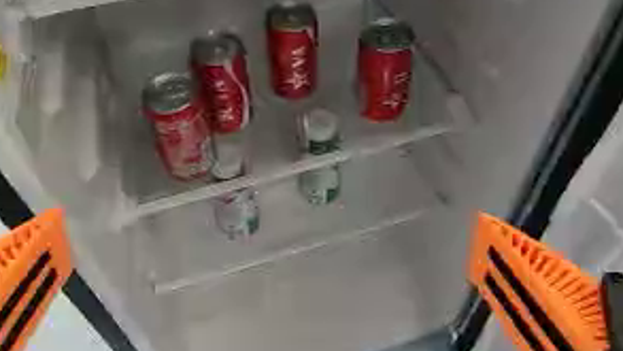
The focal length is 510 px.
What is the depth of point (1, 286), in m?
0.13
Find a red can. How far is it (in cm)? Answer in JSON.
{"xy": [388, 41], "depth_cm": 50.0}
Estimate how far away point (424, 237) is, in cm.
77.7
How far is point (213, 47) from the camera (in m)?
0.51
